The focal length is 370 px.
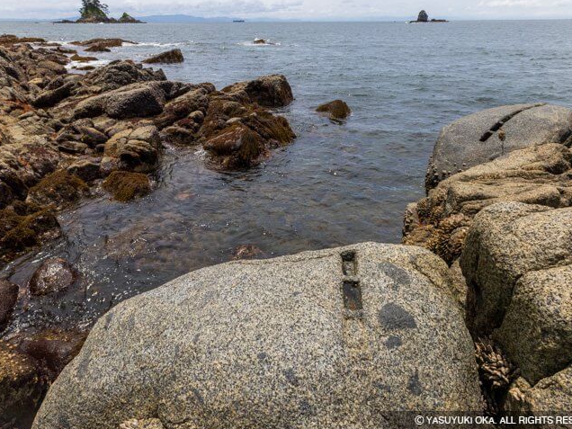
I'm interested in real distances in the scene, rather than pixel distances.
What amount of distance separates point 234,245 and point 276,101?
19.7 meters

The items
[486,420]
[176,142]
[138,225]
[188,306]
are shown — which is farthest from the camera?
[176,142]

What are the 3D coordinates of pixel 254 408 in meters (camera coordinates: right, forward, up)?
(-0.39, 4.47, -2.32)

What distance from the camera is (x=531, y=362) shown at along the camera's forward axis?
14.7 ft

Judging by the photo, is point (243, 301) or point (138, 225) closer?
point (243, 301)

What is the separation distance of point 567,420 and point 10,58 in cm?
4098

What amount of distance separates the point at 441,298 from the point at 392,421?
75.8 inches

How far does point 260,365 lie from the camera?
4705mm

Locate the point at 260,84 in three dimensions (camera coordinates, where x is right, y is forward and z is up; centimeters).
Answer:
(-201, 2846, 1003)

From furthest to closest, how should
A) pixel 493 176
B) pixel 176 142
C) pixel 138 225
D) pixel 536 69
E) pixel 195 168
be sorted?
1. pixel 536 69
2. pixel 176 142
3. pixel 195 168
4. pixel 138 225
5. pixel 493 176

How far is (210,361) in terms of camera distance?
4.86 m

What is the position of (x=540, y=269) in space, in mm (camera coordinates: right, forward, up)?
(3114, 4652, -667)

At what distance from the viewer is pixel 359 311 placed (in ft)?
17.1

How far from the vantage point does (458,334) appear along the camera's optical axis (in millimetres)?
5175

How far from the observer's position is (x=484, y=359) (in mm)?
5068

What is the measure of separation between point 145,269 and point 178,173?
728 cm

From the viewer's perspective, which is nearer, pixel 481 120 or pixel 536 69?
pixel 481 120

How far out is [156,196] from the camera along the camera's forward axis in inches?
567

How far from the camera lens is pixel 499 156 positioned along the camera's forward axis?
12577 mm

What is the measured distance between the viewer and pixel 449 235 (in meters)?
7.77

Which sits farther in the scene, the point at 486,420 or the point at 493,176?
the point at 493,176

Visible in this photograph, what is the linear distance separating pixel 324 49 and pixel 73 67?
163 feet

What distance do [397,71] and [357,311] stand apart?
46782 millimetres
